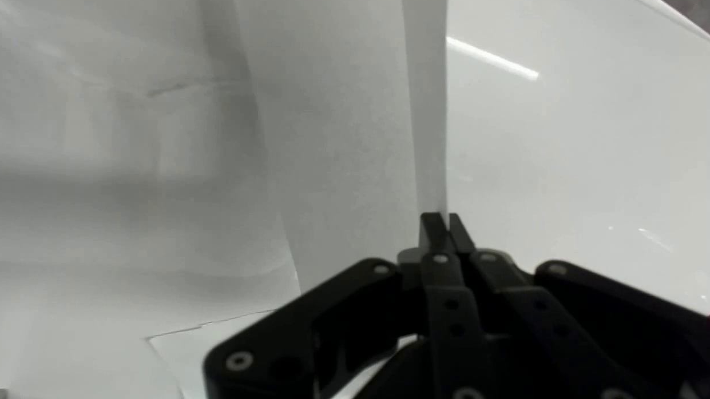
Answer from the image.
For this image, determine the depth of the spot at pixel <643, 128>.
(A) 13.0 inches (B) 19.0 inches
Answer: A
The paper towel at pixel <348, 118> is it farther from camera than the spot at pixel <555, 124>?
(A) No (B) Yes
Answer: A
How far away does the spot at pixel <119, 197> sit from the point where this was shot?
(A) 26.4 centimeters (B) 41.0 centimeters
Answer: A
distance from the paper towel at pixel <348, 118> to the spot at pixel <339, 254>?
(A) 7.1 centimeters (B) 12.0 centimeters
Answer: B
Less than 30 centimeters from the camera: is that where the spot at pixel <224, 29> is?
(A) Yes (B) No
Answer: A
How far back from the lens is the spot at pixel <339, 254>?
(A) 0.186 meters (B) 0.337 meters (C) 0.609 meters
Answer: B
